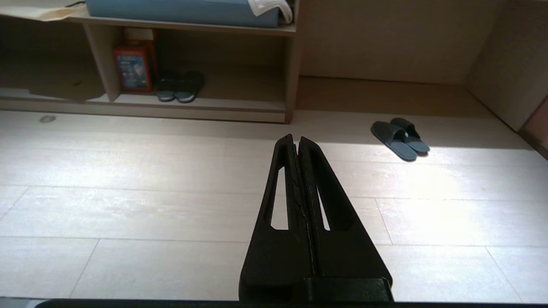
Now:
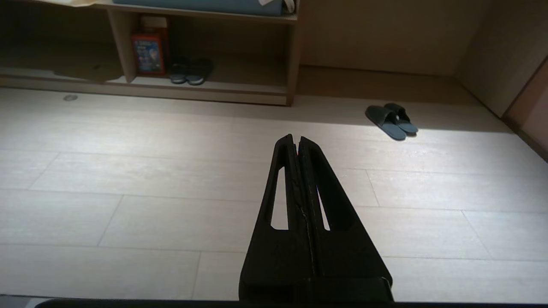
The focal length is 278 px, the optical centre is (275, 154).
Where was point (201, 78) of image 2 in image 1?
[191, 95]
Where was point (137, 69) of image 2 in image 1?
[121, 86]
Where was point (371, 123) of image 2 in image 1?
[378, 141]
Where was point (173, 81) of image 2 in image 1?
[160, 99]
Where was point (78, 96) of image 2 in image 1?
[56, 116]
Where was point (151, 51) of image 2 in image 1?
[136, 66]
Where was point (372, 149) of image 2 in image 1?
[380, 173]
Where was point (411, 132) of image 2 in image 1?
[422, 152]
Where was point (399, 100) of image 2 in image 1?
[406, 113]
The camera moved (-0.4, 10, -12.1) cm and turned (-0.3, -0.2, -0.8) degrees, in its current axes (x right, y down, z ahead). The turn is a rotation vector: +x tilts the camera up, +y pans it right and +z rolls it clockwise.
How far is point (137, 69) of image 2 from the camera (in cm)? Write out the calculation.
Same point in image 1: (121, 86)
Lens distortion: small
Without the rotation = (121, 86) rotated by (0.3, 0.2, 0.8) degrees = (123, 82)
Shift in x = 123 − 137 = -14 px
Pixels from centre = 123 − 275 = -152 px
Depth = (focal length × move right − pixels from centre × move ahead) ÷ shift = (278 × (-0.4) − (-152) × (-12.1)) ÷ (-14) = (-111.2 − 1839.2) ÷ (-14) = -1950.4 ÷ (-14) = 139.3 cm
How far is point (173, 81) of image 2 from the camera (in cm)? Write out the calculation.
Same point in image 1: (160, 99)
Lens distortion: small
Without the rotation = (160, 99) rotated by (0.3, 0.2, 0.8) degrees = (162, 96)
Shift in y = 96 − 81 = 15 px
Pixels from centre = 96 − 154 = -58 px
Depth = (focal length × move down − pixels from centre × move ahead) ÷ shift = (278 × 10 − (-58) × (-12.1)) ÷ 15 = (2780 − 701.8) ÷ 15 = 2078.2 ÷ 15 = 138.5 cm
